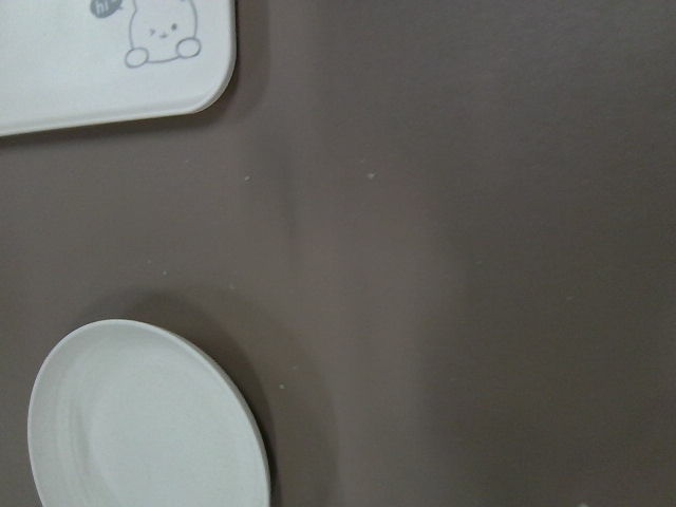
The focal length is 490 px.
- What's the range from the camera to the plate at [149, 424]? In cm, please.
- Approx. 33.4 cm
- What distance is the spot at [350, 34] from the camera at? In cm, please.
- Approx. 26.3 cm
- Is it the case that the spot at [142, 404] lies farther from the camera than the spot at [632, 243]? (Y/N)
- Y
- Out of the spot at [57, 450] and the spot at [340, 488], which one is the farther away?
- The spot at [57, 450]
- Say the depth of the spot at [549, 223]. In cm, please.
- Approx. 23.6 cm
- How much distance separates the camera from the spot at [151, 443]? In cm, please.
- Approx. 33.4 cm
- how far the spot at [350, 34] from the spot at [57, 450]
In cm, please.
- Approx. 34.9 cm
